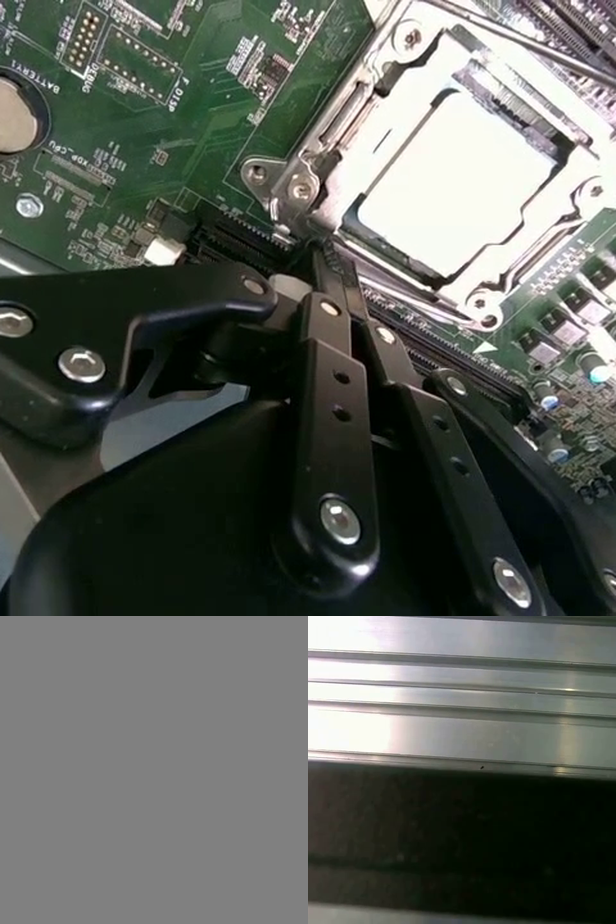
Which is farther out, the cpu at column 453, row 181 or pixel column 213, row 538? the cpu at column 453, row 181
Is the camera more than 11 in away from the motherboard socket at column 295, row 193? nope
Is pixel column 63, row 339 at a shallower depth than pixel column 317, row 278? yep
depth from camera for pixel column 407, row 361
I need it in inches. approx. 4.8 in
